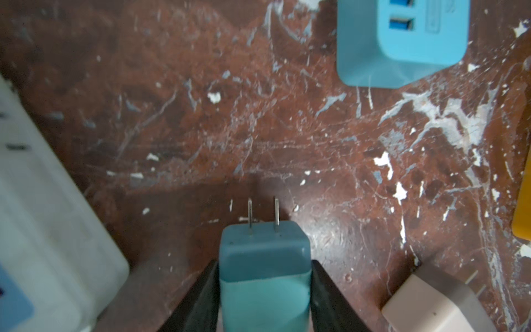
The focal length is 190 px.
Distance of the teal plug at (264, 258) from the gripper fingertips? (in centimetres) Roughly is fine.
approx 2 centimetres
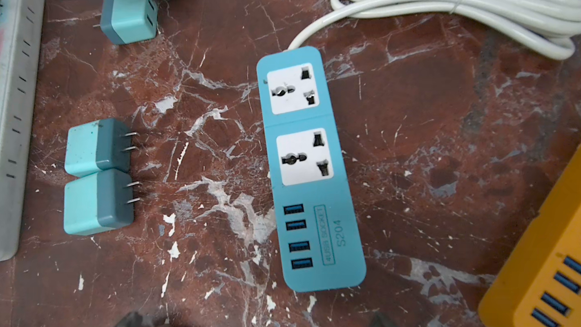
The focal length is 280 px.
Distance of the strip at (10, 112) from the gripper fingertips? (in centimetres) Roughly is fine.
approx 30 centimetres
